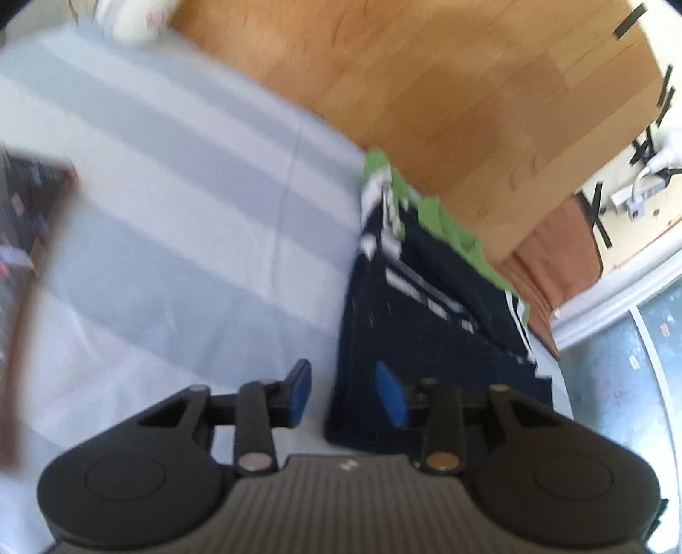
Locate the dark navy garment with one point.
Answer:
(431,307)

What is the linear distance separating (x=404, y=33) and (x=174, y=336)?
0.429 m

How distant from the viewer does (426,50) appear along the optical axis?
323 millimetres

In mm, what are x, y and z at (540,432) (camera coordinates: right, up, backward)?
(46, -34, -63)

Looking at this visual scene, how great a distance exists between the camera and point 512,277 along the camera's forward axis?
57.7cm

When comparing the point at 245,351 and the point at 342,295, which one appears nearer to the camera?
the point at 245,351

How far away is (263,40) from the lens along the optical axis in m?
0.314

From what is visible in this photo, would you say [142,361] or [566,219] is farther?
[566,219]

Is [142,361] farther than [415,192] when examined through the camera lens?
No

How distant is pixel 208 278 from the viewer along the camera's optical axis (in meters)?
0.165

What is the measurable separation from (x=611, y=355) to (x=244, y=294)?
80.7 centimetres

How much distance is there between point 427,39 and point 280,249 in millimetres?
353

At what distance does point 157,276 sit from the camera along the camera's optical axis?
14.3cm

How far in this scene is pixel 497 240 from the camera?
0.537 m

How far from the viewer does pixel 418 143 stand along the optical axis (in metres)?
0.434

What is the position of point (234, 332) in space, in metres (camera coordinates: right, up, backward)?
(-0.062, -0.019, -0.161)

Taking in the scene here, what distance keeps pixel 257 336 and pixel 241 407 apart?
0.089 metres

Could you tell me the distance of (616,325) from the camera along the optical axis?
583mm
